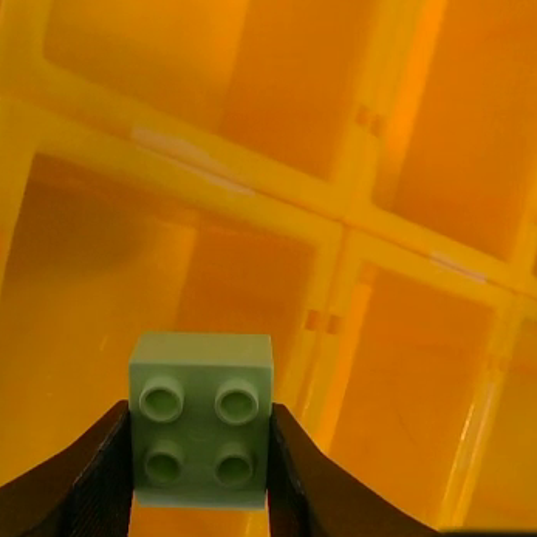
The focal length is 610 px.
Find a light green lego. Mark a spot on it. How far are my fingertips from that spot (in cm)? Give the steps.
Where the fingertips would meet: pixel (201, 410), depth: about 14.9 cm
Light green lego: pixel (201, 387), depth: about 12.9 cm
Forward = object depth - fingertip depth = 12.9 - 14.9 = -2.0 cm
Right of the fingertips: about 0.1 cm
Down from the fingertips: about -0.7 cm
Straight-line distance = sqrt(forward^2 + right^2 + down^2) = sqrt((-2.0)^2 + 0.1^2 + (-0.7)^2) = 2.1 cm
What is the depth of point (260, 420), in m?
0.131
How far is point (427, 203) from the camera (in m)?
0.305
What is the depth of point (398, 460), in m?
0.306
